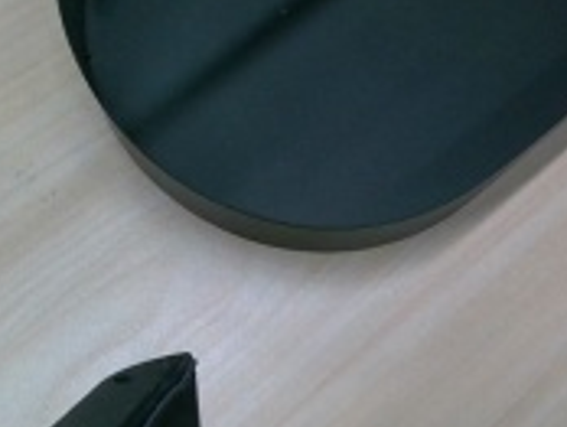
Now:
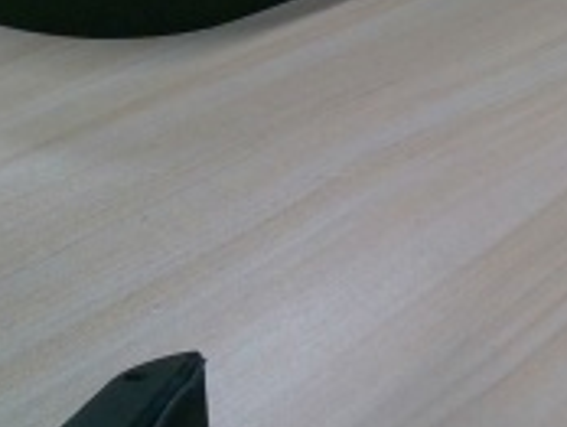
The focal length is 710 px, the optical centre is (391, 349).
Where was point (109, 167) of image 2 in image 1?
[385, 384]
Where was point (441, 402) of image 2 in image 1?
out of view
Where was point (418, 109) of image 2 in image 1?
out of view
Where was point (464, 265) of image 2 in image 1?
out of view
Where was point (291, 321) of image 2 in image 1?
out of view
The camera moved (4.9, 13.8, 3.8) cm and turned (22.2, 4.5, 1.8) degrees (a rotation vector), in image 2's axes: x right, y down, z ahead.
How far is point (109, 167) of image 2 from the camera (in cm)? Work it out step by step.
In image 1: (385, 384)
Lens distortion: small
With the camera's turn undone = (385, 384) rotated by (-22.2, -4.5, -1.8) degrees = (331, 682)
Shift in y = 682 − 167 = 515 px
Pixels from centre = 682 − 349 = 333 px
Depth = (focal length × move down − pixels from centre × move ahead) ÷ shift = (710 × 13.8 − 333 × 3.8) ÷ 515 = (9798 − 1265.4) ÷ 515 = 8532.6 ÷ 515 = 16.6 cm
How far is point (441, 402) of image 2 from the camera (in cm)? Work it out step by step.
In image 1: out of view, so can't triangulate
Estimated depth ≈ 15.5 cm
